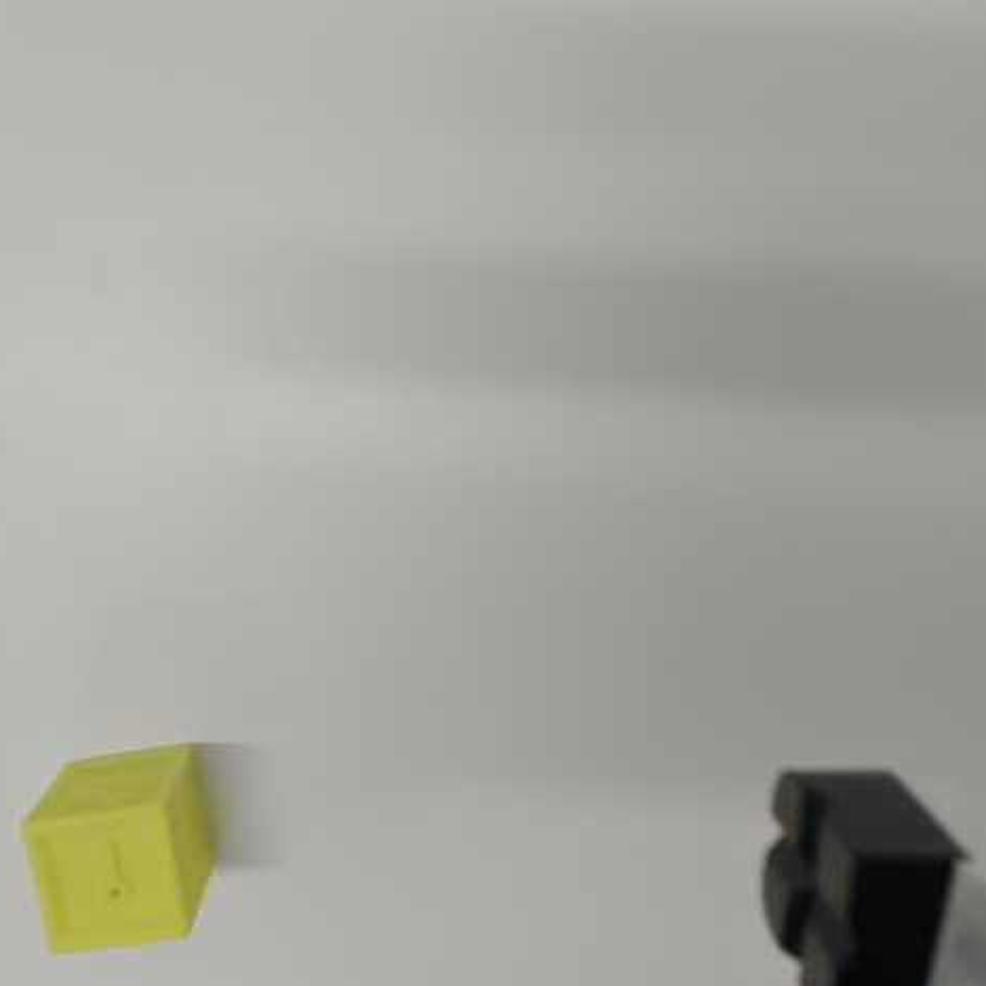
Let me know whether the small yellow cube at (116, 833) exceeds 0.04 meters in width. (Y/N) Y
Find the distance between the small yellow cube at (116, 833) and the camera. 39.5 centimeters
